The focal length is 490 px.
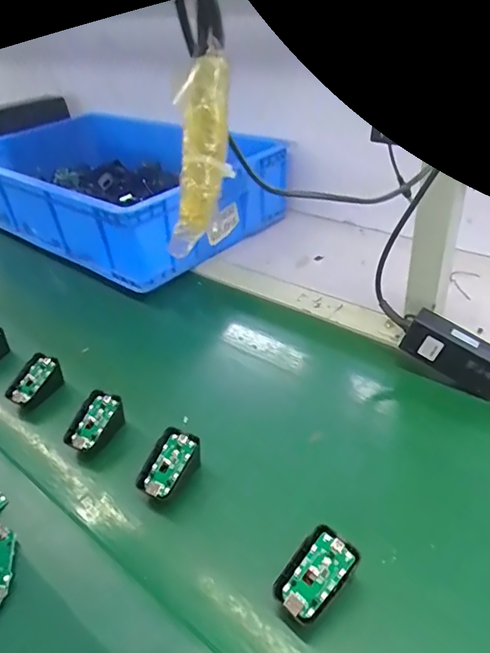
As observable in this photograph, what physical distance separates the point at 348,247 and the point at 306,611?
625mm

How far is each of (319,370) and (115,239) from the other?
0.388 m

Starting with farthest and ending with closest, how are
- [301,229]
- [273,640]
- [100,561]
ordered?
[301,229]
[100,561]
[273,640]

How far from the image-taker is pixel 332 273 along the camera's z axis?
0.856 metres

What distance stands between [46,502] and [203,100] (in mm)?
457

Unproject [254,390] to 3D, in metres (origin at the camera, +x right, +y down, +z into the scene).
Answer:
(0.012, 0.082, 0.624)

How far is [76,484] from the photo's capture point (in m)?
0.512

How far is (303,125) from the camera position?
93.7 cm

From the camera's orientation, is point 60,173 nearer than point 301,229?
No

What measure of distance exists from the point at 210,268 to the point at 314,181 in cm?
33.4

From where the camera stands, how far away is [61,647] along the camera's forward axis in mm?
385

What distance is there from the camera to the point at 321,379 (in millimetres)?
610

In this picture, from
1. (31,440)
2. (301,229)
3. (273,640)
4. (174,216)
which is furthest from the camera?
(301,229)

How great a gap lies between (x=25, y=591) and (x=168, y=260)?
0.504m

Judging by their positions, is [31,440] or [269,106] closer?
[31,440]

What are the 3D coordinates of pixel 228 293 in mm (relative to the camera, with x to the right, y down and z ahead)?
(-27, -55, 809)

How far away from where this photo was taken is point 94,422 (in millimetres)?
545

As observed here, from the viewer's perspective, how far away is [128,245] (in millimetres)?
785

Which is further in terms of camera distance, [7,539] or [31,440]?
[31,440]

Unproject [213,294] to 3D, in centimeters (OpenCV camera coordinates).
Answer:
(-5.2, -5.3, 81.6)

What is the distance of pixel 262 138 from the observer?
2.920 feet

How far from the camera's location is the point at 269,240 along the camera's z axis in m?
0.875

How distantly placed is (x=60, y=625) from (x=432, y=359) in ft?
1.470
